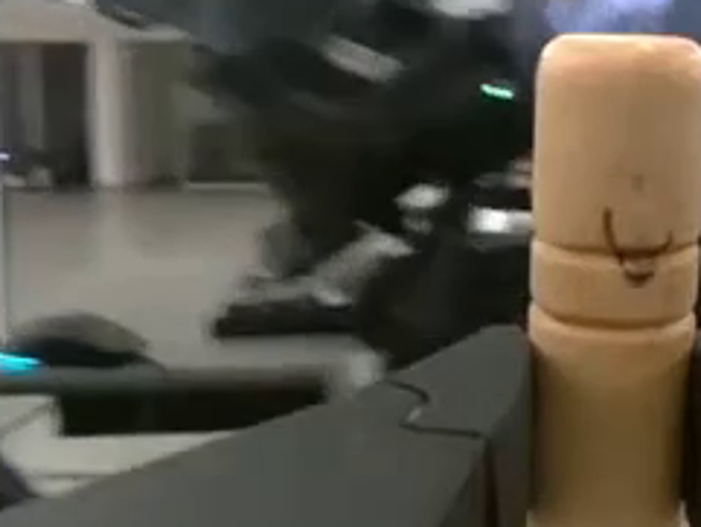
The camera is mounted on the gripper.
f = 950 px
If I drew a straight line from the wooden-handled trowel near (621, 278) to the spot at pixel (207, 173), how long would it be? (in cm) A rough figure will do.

~555 cm

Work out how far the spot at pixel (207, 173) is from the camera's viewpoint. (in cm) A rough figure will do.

Roughly 555 cm.

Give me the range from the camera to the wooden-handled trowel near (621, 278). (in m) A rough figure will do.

Around 0.09 m.

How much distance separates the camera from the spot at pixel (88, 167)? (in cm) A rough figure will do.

I'd estimate 542 cm.

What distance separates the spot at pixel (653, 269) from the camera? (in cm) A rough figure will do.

Looks like 9 cm.

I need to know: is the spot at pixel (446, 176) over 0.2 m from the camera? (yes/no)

Yes

